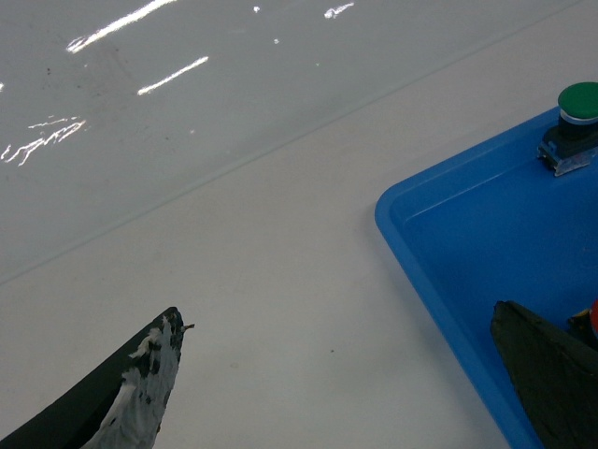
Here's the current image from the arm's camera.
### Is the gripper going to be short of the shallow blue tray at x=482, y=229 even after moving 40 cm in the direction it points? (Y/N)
N

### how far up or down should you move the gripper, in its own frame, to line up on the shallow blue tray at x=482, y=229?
Go 9.7 cm down.

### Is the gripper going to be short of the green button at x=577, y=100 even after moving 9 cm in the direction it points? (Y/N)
Y

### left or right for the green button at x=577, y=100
Confirmed: right.

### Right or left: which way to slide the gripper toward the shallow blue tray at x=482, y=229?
Easy: right.

